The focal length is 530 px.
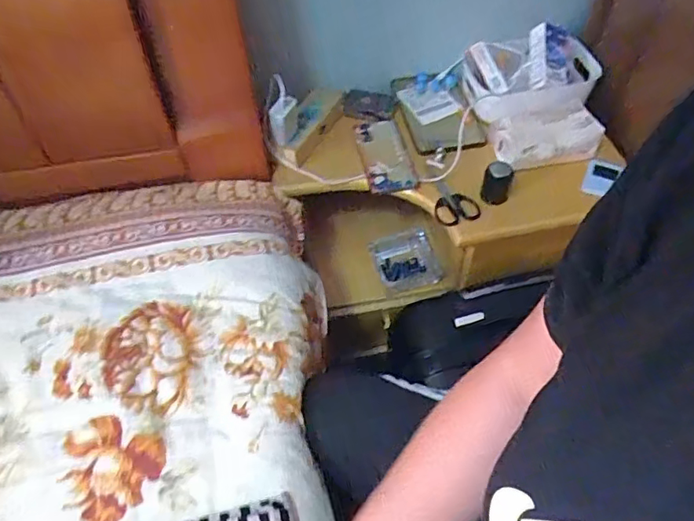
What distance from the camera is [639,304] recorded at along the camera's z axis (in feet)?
0.778

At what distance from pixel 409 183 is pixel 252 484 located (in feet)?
1.573

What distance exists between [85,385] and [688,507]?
56.7 centimetres

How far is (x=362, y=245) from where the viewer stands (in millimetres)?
946

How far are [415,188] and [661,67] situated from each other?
0.397 meters

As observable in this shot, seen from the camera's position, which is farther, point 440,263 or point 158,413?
point 440,263

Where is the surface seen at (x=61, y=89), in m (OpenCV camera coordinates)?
(-0.354, -0.213, 0.662)

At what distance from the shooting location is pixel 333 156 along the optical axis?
90.0 cm

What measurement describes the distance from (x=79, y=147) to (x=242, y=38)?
0.908ft

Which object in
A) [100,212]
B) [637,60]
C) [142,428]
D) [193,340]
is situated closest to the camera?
[142,428]

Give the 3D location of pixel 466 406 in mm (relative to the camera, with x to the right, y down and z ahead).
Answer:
(90, 110, 402)

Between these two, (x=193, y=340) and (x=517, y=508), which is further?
(x=193, y=340)

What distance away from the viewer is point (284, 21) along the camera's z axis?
2.218 feet

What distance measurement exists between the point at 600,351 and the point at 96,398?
51.7 cm

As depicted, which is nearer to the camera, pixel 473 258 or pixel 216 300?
pixel 216 300

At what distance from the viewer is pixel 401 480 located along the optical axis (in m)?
0.402

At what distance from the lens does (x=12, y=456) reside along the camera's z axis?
554mm

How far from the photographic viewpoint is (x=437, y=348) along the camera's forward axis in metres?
0.730

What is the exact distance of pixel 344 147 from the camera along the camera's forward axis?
2.976 ft

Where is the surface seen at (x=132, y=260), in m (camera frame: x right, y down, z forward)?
(-0.273, 0.000, 0.680)

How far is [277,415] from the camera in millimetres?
569

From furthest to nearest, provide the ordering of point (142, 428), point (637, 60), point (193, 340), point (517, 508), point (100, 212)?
point (637, 60)
point (100, 212)
point (193, 340)
point (142, 428)
point (517, 508)

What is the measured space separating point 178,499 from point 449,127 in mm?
681
